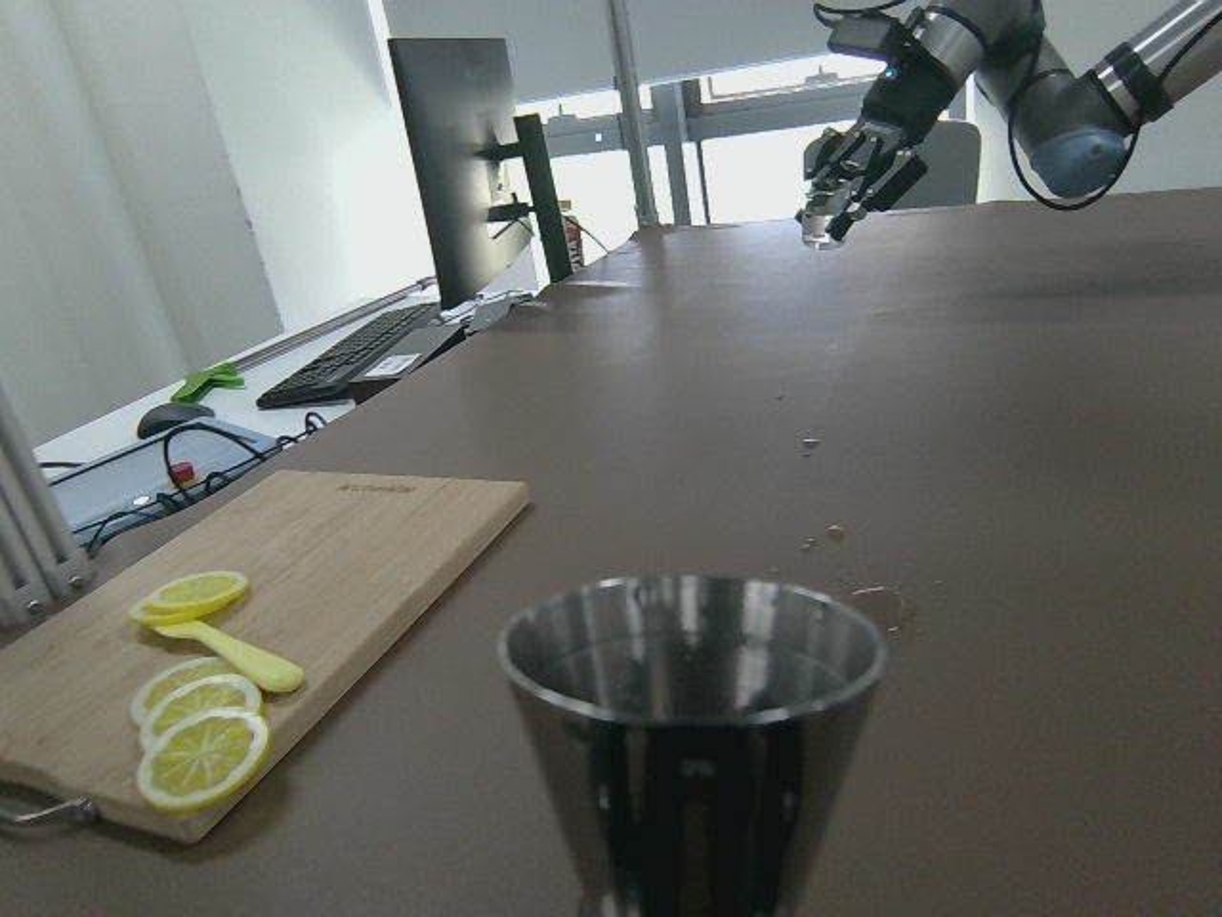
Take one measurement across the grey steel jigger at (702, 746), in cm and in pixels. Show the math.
Actual size ≈ 3.8 cm
Endpoints: (533, 746), (852, 746)
Apparent size = 852 - 533 = 319 px
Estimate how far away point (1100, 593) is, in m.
0.46
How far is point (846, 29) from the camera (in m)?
0.88
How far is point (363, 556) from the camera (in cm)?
58.1
